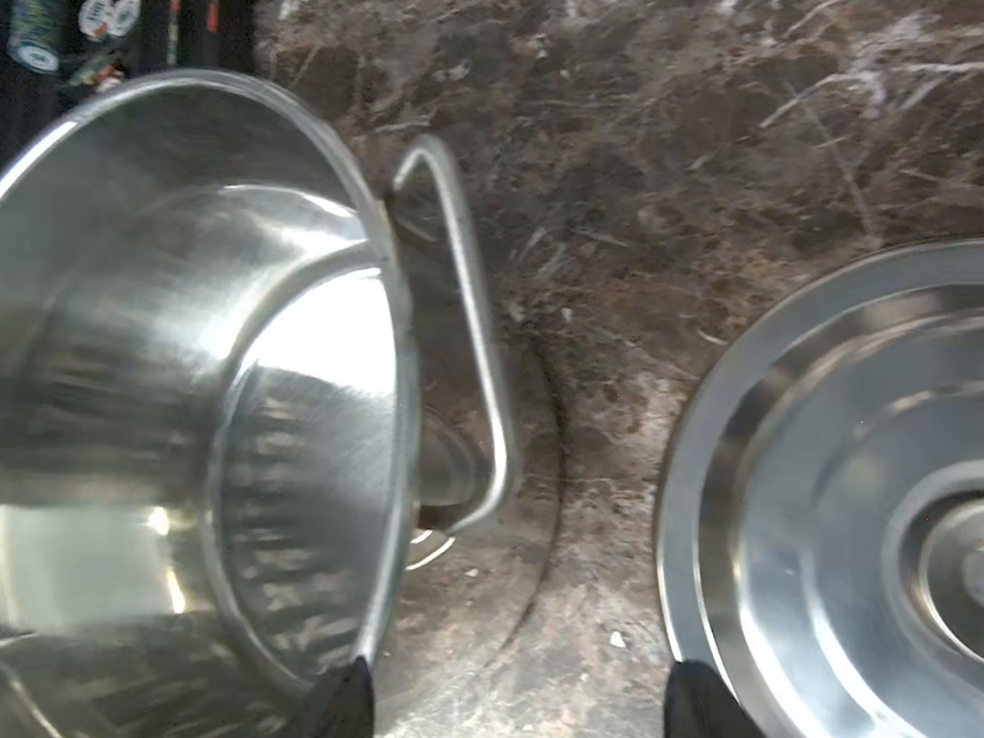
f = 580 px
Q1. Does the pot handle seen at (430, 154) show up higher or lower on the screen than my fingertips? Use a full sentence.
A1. The pot handle seen at (430, 154) is higher in the image.

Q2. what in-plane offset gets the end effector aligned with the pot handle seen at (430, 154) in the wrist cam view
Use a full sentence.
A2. For the TCP to aim directly at the pot handle seen at (430, 154), the required in-plane correction is 2.3 cm to the left and 6.4 cm up.

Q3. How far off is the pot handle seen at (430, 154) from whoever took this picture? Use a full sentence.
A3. From where the picture was taken, the pot handle seen at (430, 154) is about 15.3 cm away.

